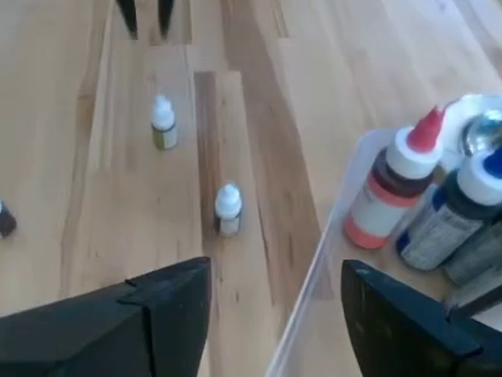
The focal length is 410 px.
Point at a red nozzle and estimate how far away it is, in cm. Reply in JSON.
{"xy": [422, 137], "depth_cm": 21.3}
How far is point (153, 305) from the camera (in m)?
0.068
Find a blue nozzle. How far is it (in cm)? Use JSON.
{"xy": [500, 162], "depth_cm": 20.8}
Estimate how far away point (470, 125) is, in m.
0.311
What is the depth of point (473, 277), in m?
0.257
